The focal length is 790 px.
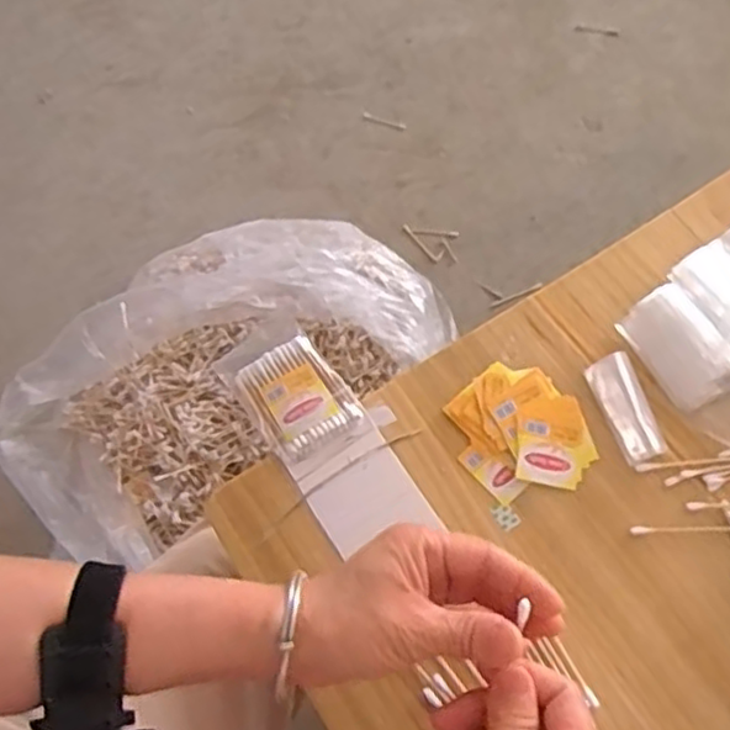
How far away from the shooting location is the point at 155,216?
3.777ft

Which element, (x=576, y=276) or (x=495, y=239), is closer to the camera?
(x=576, y=276)

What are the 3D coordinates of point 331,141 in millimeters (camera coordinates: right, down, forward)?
(-51, -335, 1187)

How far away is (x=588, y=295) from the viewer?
1.729 feet

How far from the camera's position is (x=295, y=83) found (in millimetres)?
1256

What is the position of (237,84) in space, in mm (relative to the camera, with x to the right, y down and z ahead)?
(-204, -448, 1266)

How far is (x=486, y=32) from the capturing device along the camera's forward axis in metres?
1.268

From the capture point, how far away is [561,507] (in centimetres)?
47.2

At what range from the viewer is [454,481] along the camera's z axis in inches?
18.98

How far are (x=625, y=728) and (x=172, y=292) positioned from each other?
0.651 metres

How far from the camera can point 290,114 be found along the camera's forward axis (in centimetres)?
123.0

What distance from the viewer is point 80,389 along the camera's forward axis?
909mm

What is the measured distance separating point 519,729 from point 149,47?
1269mm

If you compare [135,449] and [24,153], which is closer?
[135,449]

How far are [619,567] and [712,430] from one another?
102 millimetres

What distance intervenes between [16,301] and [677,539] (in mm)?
982

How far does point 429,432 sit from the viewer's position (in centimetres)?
49.5

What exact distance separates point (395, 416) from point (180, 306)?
46.4cm

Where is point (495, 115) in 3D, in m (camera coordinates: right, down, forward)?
(0.192, -0.369, 1.180)

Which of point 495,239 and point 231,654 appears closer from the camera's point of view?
point 231,654

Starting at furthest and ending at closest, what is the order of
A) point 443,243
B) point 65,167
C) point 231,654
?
point 65,167
point 443,243
point 231,654

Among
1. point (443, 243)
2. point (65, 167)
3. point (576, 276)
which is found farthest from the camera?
point (65, 167)

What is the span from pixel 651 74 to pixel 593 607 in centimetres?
97.9
